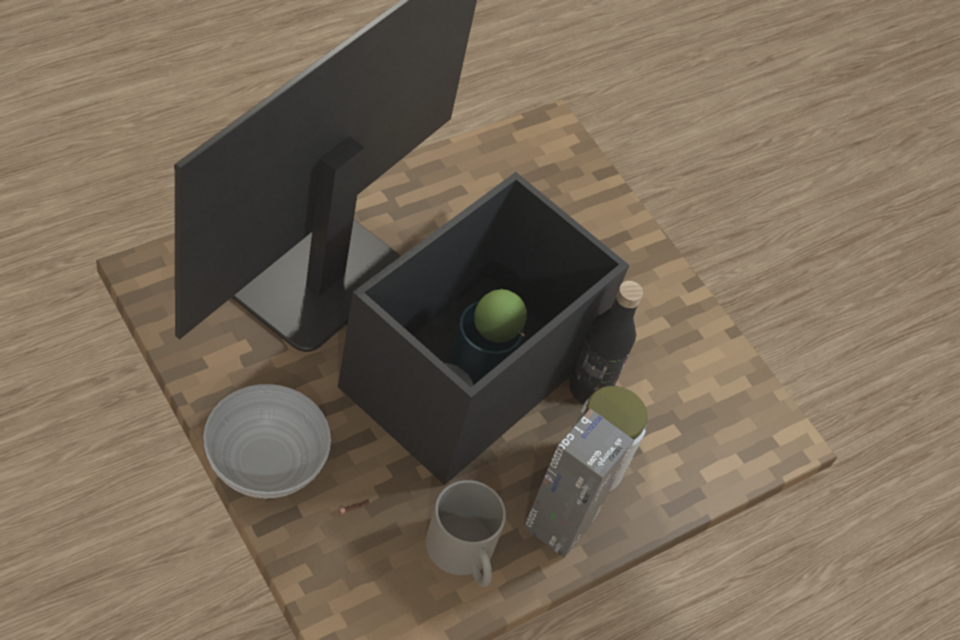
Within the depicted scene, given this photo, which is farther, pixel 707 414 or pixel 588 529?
pixel 707 414

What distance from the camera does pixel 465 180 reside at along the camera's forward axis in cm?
224.2

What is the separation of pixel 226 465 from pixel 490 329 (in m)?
0.380

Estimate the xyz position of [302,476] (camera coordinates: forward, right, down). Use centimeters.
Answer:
(189.8, -22.5, 19.8)

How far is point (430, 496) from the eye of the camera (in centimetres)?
193.1

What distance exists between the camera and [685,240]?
3248mm

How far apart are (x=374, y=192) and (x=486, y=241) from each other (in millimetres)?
243

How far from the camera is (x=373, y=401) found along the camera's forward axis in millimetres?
1951

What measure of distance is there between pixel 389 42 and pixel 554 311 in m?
0.470

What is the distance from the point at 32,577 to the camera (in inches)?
101.45

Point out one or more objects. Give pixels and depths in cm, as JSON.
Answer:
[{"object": "box", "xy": [577, 482], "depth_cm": 177.8}, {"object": "bowl", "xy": [267, 440], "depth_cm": 193.3}]

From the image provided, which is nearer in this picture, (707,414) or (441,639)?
(441,639)

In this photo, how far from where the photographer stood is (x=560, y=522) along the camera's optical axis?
1.862 metres

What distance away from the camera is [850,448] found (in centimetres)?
300.9

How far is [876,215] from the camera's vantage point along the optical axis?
338.2 centimetres

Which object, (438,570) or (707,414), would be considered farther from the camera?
(707,414)

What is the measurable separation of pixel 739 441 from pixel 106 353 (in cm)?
133.5

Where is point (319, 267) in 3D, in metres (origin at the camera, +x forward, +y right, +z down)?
(2.018, -0.216, -0.071)
